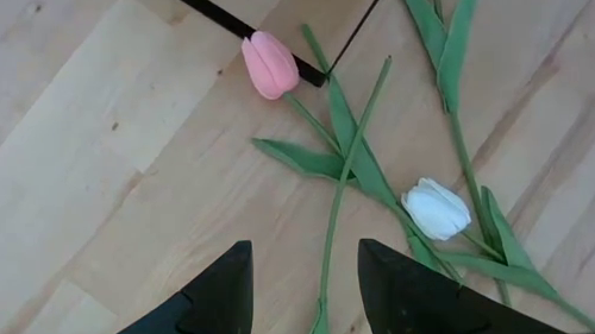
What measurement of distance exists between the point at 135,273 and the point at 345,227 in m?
0.15

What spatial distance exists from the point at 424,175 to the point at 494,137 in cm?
6.2

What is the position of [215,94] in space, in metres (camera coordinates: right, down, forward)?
(-0.060, -0.052, 0.278)

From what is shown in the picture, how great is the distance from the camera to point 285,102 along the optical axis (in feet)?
0.93

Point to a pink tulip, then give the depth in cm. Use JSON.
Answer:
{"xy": [270, 64], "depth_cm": 25.8}

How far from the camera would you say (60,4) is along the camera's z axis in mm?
269

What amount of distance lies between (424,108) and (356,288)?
143 mm

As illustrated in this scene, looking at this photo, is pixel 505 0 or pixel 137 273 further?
pixel 505 0

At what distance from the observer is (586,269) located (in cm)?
30.5

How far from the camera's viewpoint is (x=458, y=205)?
0.27 m

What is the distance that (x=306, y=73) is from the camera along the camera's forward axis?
0.29 m

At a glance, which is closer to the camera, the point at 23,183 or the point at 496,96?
the point at 23,183

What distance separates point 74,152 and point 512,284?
333mm

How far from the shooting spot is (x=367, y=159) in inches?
10.84

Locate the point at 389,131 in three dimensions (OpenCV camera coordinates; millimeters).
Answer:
(68, -26, 293)

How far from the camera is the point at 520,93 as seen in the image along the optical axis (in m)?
0.31

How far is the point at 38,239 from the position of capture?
0.25 metres

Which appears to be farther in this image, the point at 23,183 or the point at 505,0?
the point at 505,0

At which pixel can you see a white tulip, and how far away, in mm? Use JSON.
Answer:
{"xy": [437, 209], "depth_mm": 267}
